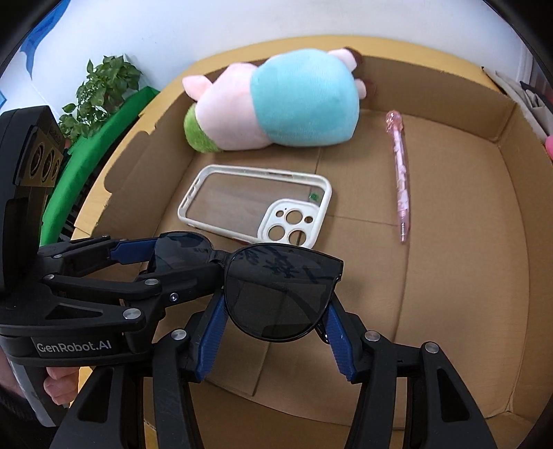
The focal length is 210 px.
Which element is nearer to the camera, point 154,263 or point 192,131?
point 154,263

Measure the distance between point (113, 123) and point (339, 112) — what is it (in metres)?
1.045

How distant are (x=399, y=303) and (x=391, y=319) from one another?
0.046ft

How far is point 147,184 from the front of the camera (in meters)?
0.208

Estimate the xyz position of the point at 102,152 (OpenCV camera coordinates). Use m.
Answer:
(-0.761, -0.384, 0.659)

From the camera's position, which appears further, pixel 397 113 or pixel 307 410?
pixel 397 113

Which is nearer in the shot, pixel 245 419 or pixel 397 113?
pixel 245 419

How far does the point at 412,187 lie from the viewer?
0.541 feet

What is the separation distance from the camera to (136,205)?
7.86 inches

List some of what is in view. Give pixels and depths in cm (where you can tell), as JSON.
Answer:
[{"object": "shallow cardboard box", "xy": [511, 262]}, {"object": "green plant", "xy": [100, 93]}, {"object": "white phone case", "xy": [255, 204], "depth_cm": 20.0}, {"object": "pink pen", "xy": [399, 172], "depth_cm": 16.6}]

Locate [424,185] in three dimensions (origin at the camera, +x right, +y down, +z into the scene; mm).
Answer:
(145, -50, 162)

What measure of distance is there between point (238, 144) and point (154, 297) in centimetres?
17.8

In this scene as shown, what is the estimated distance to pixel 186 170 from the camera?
0.841ft

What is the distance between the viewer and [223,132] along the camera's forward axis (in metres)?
0.190

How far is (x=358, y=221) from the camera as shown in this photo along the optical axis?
0.168 metres

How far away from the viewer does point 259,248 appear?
116 millimetres

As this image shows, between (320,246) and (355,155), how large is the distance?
0.106 metres

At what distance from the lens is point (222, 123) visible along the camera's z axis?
0.182m
